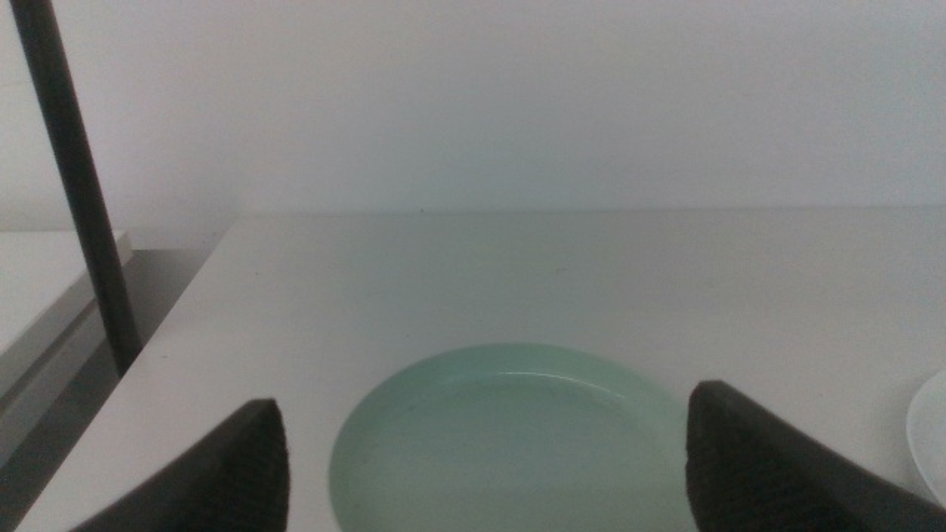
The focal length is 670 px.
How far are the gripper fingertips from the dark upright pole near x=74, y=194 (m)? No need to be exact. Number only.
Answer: 0.37
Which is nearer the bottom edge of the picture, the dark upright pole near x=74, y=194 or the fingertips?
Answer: the fingertips
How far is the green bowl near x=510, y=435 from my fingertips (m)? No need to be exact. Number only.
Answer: 0.25
